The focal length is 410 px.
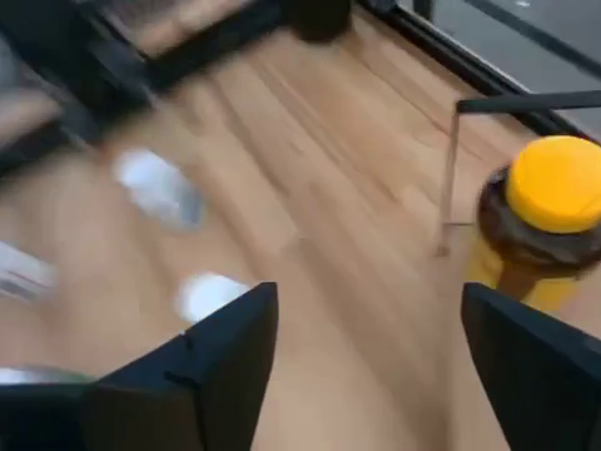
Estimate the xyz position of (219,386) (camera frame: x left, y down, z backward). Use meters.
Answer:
(0.013, 0.026, -0.067)

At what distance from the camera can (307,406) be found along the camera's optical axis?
12.98 inches

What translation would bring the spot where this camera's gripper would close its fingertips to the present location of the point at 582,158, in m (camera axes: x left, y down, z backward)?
(-0.111, -0.050, -0.071)

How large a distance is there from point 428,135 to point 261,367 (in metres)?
0.391

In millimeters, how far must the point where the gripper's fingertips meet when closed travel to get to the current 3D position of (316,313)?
266

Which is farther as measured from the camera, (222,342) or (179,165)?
(179,165)

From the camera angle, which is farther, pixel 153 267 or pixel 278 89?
pixel 278 89

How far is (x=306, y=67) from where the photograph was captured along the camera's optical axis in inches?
20.92

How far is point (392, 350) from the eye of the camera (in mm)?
333

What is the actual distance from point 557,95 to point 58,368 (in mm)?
466

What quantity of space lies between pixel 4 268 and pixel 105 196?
134 mm

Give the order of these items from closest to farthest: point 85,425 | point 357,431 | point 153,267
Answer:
1. point 85,425
2. point 357,431
3. point 153,267

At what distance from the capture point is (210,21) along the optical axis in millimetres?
611

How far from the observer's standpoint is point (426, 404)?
1.006 ft

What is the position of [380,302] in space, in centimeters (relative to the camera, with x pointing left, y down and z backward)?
(-7.1, 6.8, -35.5)

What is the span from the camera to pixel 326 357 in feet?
1.131

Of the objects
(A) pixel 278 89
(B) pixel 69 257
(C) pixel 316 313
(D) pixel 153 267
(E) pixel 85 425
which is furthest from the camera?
(A) pixel 278 89

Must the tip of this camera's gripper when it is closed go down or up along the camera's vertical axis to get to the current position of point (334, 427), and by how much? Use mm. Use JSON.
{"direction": "down", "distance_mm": 139}

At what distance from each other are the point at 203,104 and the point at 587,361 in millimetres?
545

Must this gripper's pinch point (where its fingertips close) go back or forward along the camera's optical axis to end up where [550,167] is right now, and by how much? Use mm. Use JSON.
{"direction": "forward", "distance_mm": 74}

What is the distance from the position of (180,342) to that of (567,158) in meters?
0.189

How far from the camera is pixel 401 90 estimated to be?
1.542ft

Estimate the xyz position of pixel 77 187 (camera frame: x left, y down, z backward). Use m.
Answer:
(0.275, -0.047, -0.528)

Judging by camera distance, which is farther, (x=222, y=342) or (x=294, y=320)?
(x=294, y=320)

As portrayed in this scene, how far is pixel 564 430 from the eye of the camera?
0.209 ft

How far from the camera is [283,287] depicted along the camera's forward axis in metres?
0.388
